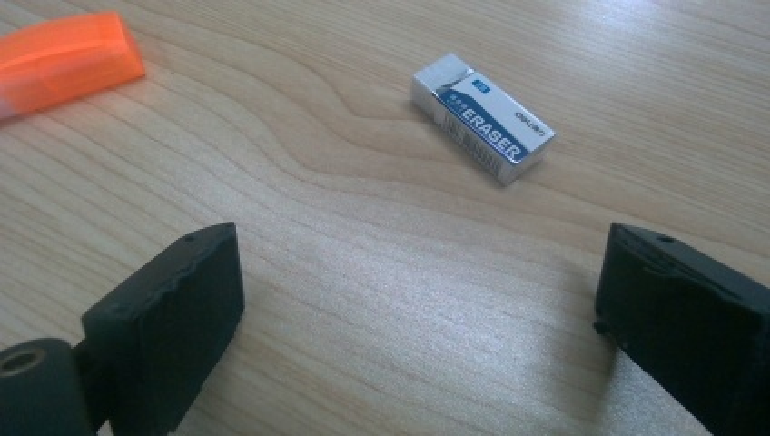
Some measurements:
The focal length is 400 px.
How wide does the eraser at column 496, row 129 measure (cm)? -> 2.0 cm
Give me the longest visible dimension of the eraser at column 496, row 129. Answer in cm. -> 4.4 cm
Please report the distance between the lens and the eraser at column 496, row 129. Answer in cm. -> 11.1 cm
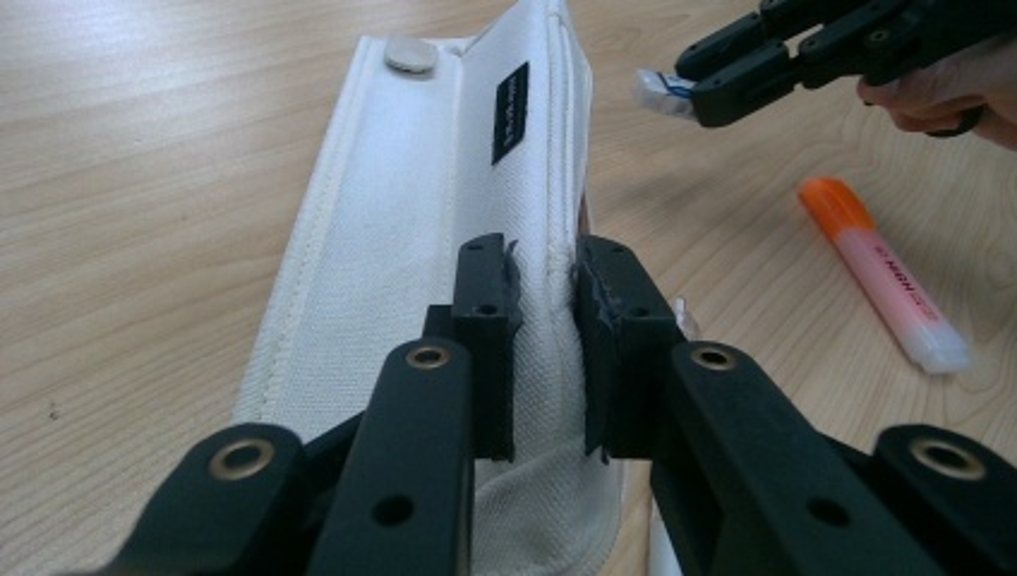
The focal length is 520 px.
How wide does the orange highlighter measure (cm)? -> 2.1 cm
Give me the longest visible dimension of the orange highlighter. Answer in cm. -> 12.1 cm
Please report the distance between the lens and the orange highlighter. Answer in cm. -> 23.5 cm
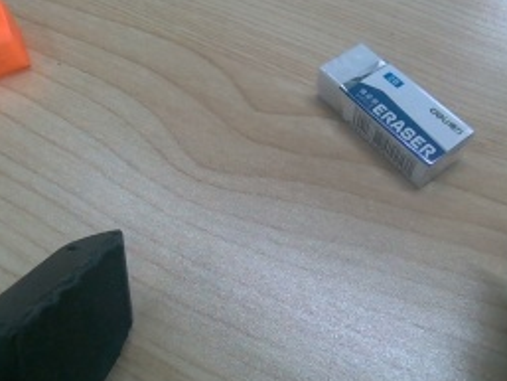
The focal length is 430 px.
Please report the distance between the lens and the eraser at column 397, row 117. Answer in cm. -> 11.3 cm
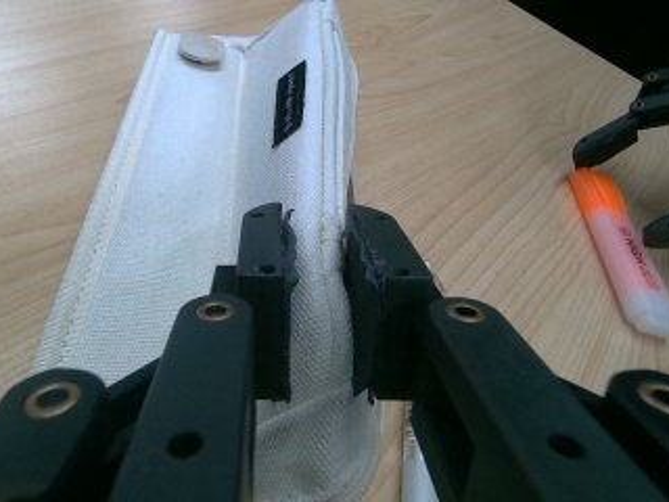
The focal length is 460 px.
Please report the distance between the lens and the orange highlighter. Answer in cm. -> 23.5 cm
